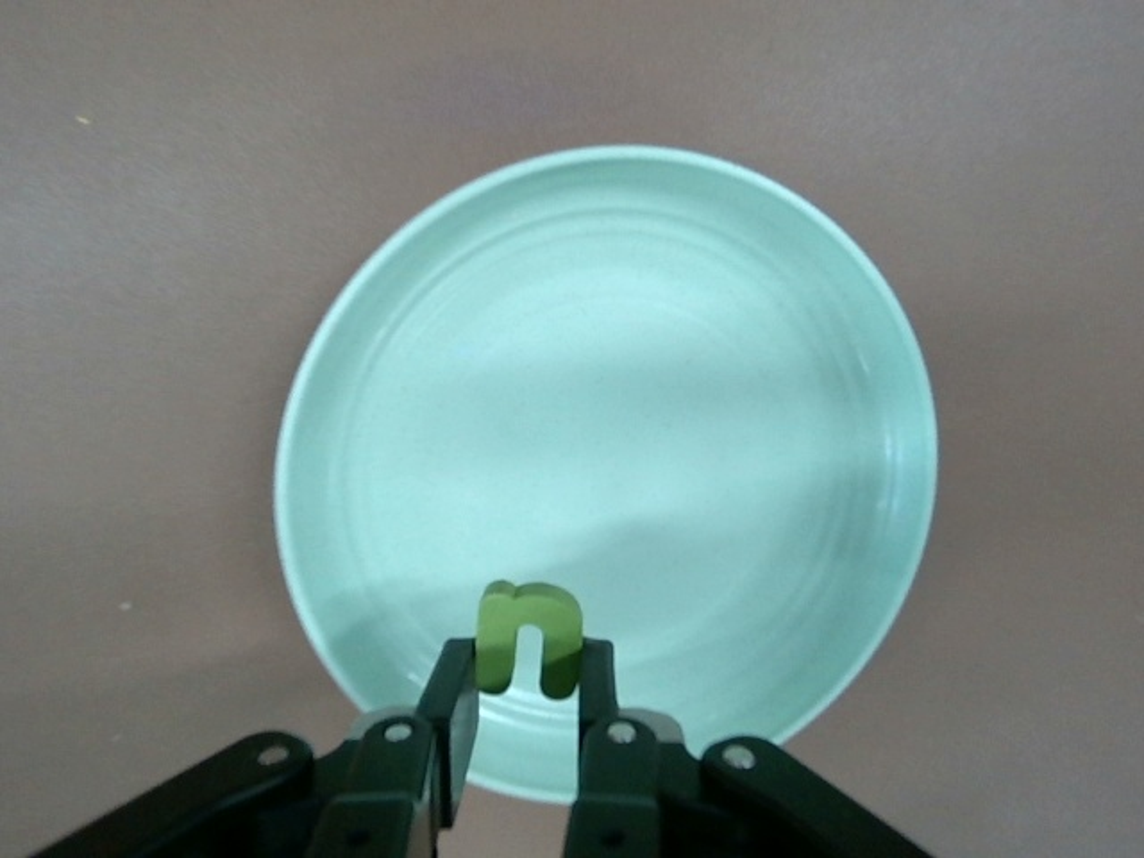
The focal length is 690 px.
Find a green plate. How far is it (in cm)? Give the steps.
Pixel: (621, 379)
Opposite edges: (290, 399), (933, 482)
Apparent size = sqrt((933 - 290)^2 + (482 - 399)^2) = 648 px
Actual size: about 19.4 cm
Depth = focal length * actual size / apparent size = 690 * 19.4 / 648 = 20.7 cm
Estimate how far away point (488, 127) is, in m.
0.201
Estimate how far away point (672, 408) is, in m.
0.219
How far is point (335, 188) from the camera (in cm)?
19.8
